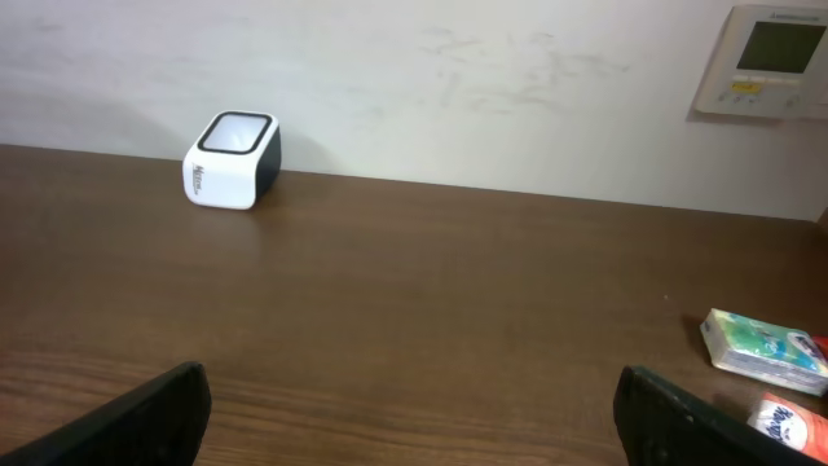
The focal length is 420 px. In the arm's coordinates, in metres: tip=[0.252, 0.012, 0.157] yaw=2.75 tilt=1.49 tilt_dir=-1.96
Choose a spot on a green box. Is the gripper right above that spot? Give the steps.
Green box: pixel (763, 350)
Spot straight below the gripper: below the picture
Error right in the picture: about 0.283 m
Error up in the picture: about 0.174 m
Picture right, in the arm's axes = (cos(yaw), sin(yaw)) = (cos(2.75), sin(2.75)) = (-0.924, 0.382)
Picture up, in the arm's axes = (-sin(yaw), cos(yaw)) = (-0.382, -0.924)
Move = error right * picture right + error up * picture up = 0.283 * (-0.924, 0.382) + 0.174 * (-0.382, -0.924) = (-0.328, -0.053) m
Target = tip + move = (0.252, 0.012) + (-0.328, -0.053) = (-0.076, -0.041) m
Distance to move = sqrt((-0.328)^2 + (-0.053)^2) = 0.332 m
Lined up (within 0.02 m)? 0.332 >= 0.02, so no
